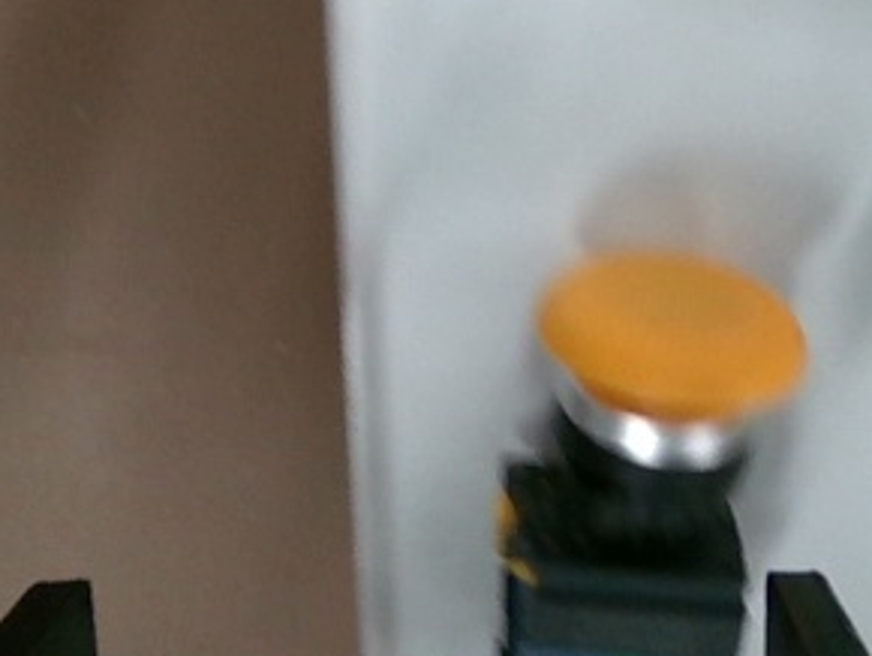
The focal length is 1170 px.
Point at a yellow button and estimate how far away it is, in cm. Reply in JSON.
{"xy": [666, 335], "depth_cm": 18.3}
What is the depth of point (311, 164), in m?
0.405
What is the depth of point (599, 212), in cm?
18.7
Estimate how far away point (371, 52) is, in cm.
17.4
